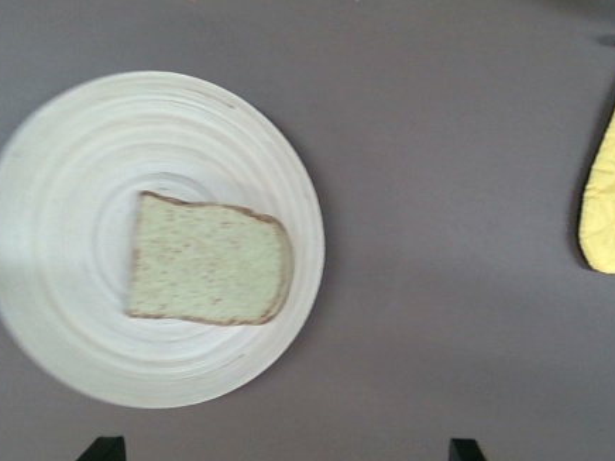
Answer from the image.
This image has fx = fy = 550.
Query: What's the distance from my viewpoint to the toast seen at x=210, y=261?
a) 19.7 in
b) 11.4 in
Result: a
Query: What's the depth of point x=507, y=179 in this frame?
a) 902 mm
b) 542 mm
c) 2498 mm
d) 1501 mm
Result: b
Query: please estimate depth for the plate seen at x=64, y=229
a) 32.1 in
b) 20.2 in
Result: b
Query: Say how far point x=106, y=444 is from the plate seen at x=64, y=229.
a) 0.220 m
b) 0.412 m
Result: b
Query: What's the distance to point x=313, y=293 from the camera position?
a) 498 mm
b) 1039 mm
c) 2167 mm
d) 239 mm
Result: a
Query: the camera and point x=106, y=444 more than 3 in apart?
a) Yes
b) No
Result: a
